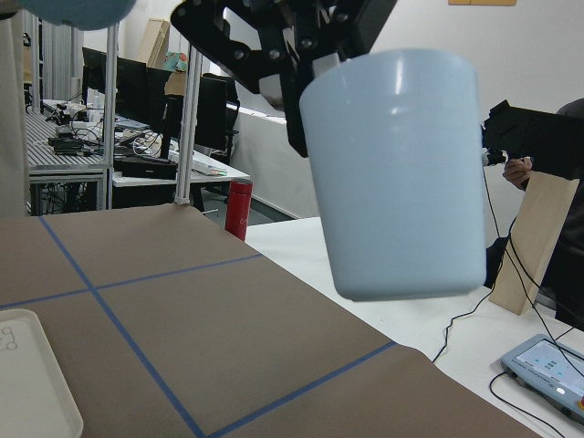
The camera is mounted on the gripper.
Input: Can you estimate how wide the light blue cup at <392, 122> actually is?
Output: About 65mm
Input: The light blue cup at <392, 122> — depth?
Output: About 151mm
